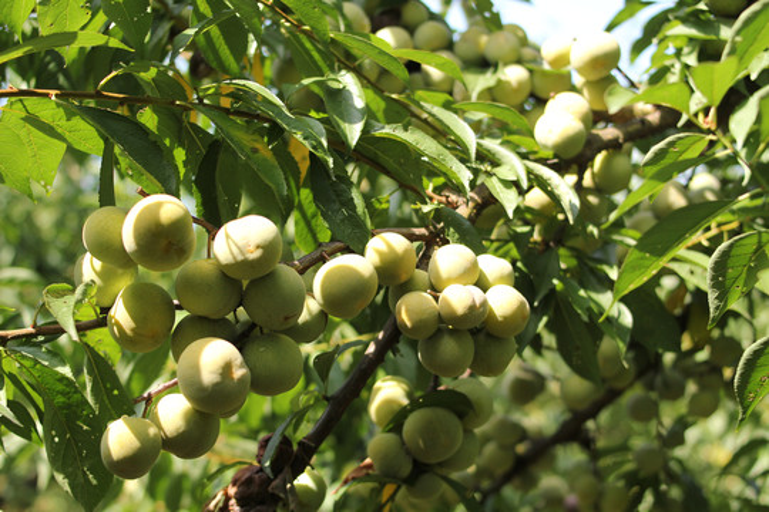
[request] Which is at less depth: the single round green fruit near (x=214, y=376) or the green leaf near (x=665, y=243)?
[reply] the single round green fruit
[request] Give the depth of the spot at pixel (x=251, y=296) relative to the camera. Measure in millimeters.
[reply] approximately 608 millimeters
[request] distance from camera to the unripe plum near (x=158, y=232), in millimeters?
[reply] approximately 585 millimeters
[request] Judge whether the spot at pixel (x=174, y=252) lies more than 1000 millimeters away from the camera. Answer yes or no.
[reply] no
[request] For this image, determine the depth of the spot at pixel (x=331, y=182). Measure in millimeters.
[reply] approximately 692 millimeters
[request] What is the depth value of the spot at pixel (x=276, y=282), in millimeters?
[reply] approximately 604 millimeters
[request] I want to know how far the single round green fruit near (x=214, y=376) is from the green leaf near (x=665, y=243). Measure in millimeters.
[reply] approximately 275 millimeters
